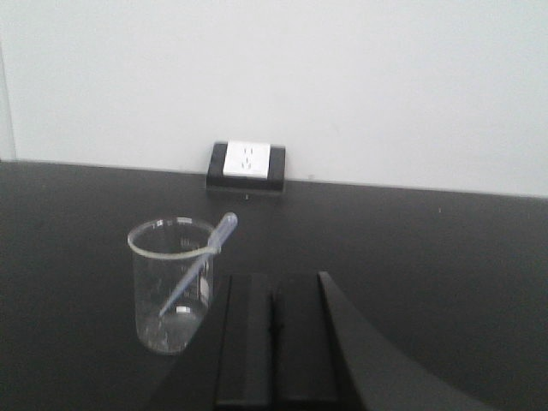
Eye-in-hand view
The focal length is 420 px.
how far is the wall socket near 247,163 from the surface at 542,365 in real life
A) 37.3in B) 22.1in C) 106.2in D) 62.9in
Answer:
B)
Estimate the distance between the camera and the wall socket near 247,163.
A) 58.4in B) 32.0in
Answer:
B)
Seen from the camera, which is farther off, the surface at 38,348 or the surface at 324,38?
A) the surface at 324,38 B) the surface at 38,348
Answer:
A)
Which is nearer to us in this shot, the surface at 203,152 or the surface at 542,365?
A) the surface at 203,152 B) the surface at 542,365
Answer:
B)
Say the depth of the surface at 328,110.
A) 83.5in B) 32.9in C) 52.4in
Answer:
B)
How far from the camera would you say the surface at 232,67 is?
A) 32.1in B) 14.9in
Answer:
A)
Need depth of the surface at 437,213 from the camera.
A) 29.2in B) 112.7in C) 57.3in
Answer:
A)
